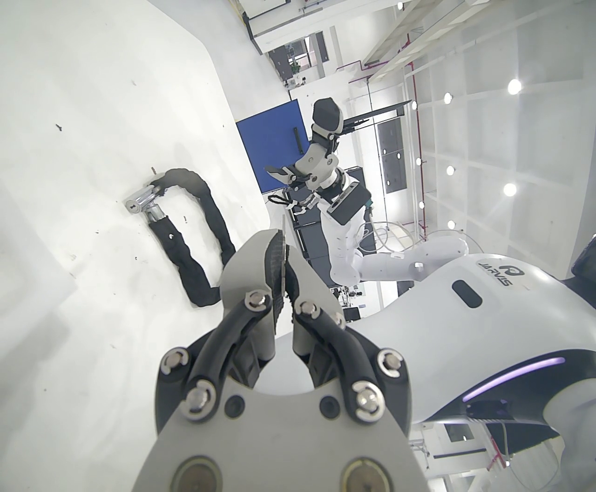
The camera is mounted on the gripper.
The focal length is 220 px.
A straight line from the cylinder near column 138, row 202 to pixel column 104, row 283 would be 97 mm long.
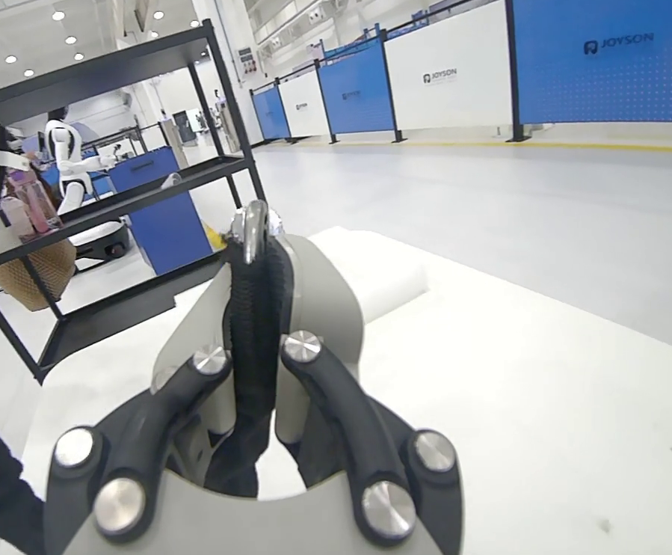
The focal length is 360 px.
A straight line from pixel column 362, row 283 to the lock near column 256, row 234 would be 360 mm long.
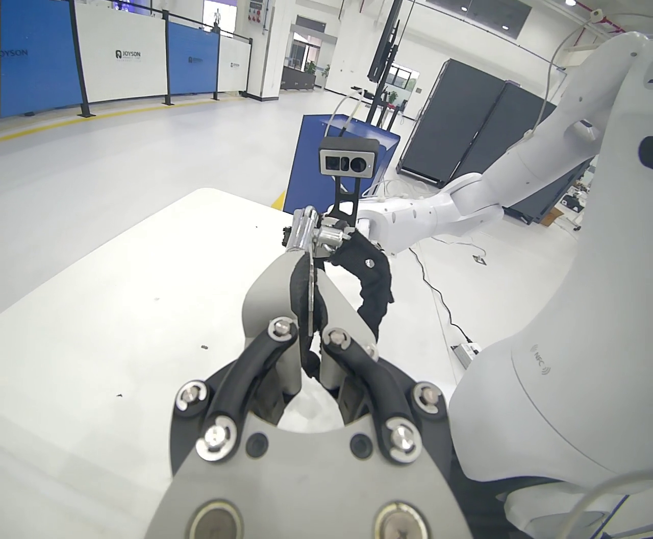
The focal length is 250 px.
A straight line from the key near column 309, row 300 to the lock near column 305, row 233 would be 75 mm long.
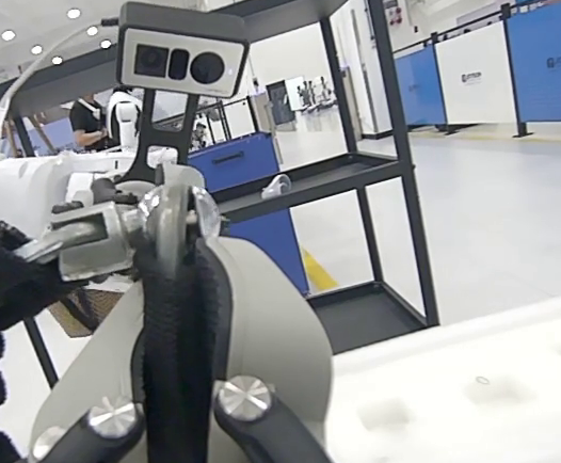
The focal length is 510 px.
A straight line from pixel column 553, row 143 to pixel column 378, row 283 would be 3670 mm long.
